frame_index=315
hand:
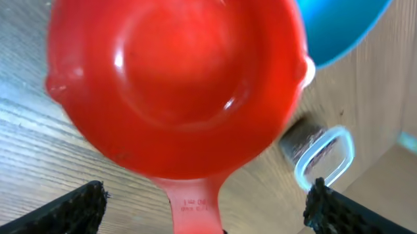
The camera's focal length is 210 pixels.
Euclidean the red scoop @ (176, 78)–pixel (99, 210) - 0.136 metres
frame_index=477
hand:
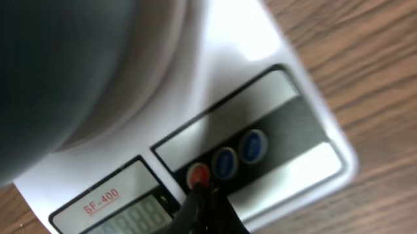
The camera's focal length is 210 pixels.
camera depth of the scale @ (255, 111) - 0.089 metres
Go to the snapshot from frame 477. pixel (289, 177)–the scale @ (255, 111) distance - 0.034 metres
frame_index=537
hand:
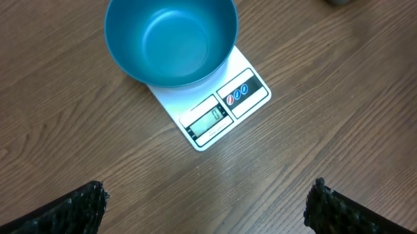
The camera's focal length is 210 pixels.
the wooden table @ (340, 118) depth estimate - 0.357 metres
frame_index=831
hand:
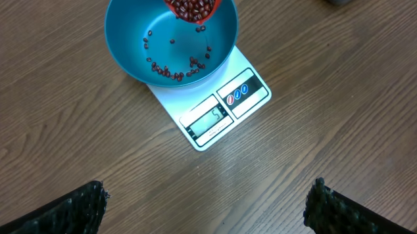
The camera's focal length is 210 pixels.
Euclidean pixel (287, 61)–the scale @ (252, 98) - 0.099 metres
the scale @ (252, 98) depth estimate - 0.343 metres
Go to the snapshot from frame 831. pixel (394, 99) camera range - 0.363 metres
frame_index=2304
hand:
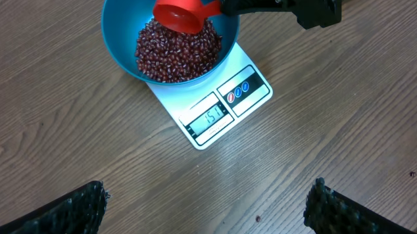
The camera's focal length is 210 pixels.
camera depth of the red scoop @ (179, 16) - 0.260 metres
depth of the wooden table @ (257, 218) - 0.326 metres
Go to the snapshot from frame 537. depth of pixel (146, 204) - 0.333 metres
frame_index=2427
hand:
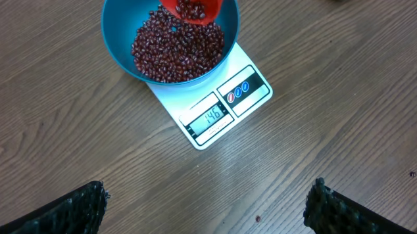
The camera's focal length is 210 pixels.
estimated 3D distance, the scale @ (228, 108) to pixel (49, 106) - 0.291 metres
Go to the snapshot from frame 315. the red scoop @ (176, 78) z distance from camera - 0.204 metres
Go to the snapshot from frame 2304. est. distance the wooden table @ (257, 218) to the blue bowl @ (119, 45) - 0.320 metres
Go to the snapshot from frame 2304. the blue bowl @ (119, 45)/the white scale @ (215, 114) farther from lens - the white scale
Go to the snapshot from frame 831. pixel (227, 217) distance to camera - 0.331 metres
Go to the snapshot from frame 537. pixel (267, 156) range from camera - 0.346 metres
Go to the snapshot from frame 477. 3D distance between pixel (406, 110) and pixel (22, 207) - 0.238 metres
